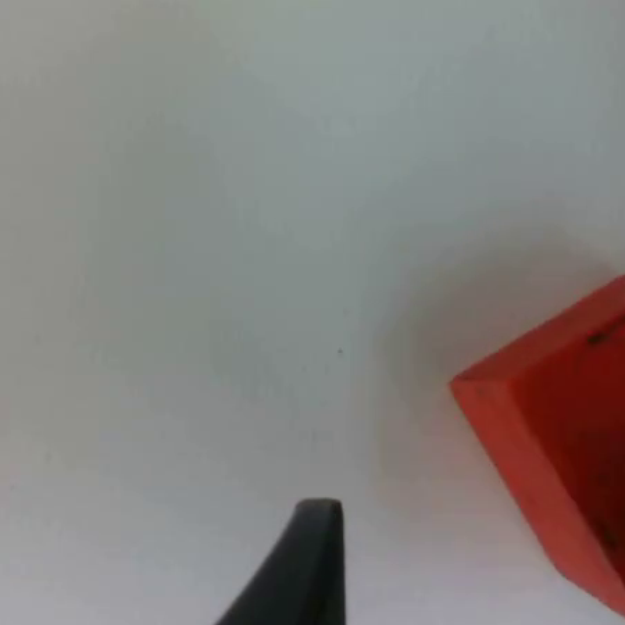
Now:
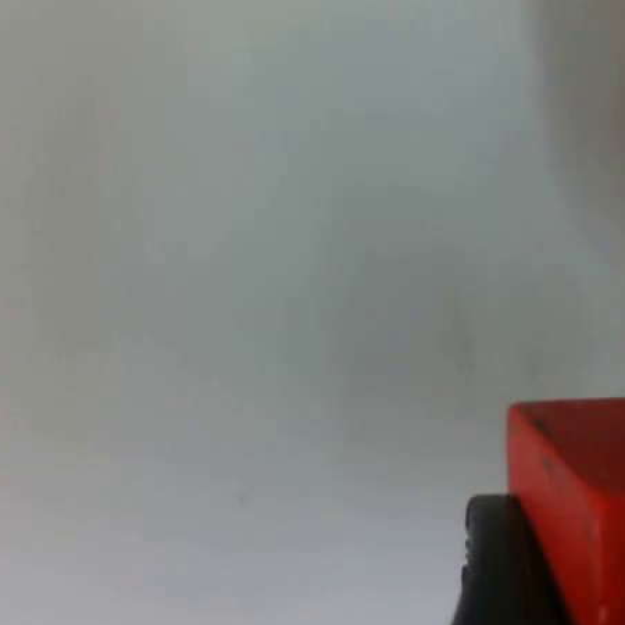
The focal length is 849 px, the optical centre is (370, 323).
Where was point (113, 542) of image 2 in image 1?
[214, 397]
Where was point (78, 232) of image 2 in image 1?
[169, 92]
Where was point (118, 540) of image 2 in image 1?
[219, 396]
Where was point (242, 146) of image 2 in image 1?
[327, 2]
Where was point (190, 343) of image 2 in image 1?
[283, 202]
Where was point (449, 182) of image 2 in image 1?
[540, 33]
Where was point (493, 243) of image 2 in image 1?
[588, 95]
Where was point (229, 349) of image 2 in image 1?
[321, 207]
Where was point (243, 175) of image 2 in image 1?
[330, 31]
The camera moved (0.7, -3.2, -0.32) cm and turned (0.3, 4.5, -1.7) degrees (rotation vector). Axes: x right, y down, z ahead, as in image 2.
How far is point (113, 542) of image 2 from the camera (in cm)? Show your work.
Same point in image 1: (214, 397)
Lens distortion: small
Corrected for the turn = (214, 397) rotated by (-0.3, -4.5, 1.7) degrees = (142, 397)
Parallax in y = 397 - 542 = -145 px
Pixels from centre = 397 - 323 = 74 px
Depth = (focal length × move down - pixels from centre × move ahead) / parallax = (849 × (-3.2) - 74 × (-0.32)) / (-145) = (-2716.8 - (-23.68)) / (-145) = -2693.12 / (-145) = 18.6 cm
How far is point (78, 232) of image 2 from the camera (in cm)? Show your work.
Same point in image 1: (169, 92)
Lens distortion: small
Corrected for the turn = (169, 92) rotated by (-0.3, -4.5, 1.7) degrees = (105, 85)
Parallax in y = 85 - 232 = -147 px
Pixels from centre = 85 - 323 = -238 px
Depth = (focal length × move down - pixels from centre × move ahead) / parallax = (849 × (-3.2) - (-238) × (-0.32)) / (-147) = (-2716.8 - 76.16) / (-147) = -2792.96 / (-147) = 19.0 cm
